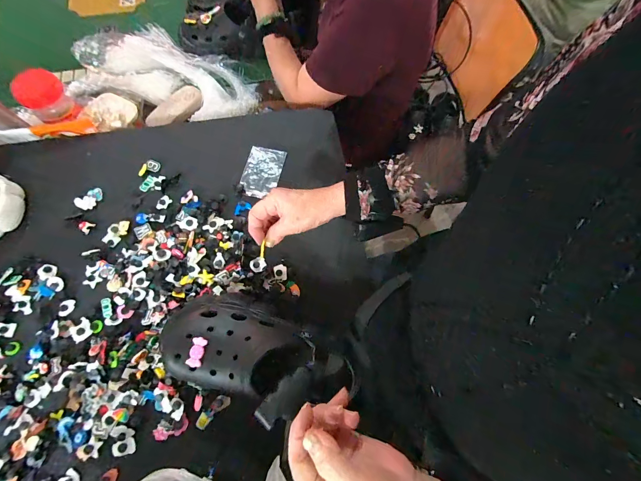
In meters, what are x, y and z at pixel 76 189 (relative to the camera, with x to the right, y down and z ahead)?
(-0.459, -0.095, 0.560)

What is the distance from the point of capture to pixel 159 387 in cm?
43.1

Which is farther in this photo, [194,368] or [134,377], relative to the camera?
[134,377]

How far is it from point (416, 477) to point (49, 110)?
924 mm

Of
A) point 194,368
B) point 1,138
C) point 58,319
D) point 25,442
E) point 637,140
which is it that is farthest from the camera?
point 1,138

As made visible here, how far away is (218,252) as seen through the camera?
0.500 metres

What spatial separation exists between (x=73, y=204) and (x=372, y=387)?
599 mm

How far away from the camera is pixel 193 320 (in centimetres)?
40.3

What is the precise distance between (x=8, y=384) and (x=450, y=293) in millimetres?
649

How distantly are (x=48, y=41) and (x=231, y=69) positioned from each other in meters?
0.780

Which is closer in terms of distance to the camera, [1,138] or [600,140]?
[600,140]

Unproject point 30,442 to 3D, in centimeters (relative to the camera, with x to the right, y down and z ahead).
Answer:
(-40.2, 28.0, 41.3)

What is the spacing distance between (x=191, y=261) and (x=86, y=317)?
0.188 meters

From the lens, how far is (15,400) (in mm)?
432

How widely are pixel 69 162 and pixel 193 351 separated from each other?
1.601ft

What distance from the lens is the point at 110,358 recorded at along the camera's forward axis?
1.475 ft

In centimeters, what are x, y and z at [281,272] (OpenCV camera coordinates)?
(-6.7, 5.5, 50.7)

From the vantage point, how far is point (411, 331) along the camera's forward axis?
0.399 metres

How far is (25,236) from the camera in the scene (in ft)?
1.704

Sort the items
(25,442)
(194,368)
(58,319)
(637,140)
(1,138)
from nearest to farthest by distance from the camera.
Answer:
(637,140) < (194,368) < (25,442) < (58,319) < (1,138)

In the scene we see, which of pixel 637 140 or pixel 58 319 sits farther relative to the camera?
pixel 58 319

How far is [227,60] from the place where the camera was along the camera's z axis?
806 millimetres

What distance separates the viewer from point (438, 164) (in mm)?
364
